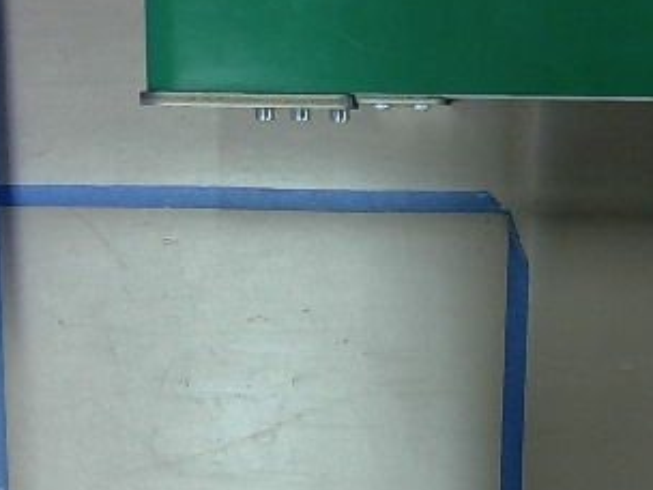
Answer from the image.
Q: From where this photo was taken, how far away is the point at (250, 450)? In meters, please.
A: 0.468 m.
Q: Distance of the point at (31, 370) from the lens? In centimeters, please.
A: 47.5 cm.
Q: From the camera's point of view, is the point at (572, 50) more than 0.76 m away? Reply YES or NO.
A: NO.
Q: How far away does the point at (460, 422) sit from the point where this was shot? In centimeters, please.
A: 45.5 cm.
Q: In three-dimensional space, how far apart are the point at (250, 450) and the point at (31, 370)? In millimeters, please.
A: 107 mm.
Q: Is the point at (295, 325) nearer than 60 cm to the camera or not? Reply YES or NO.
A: YES.
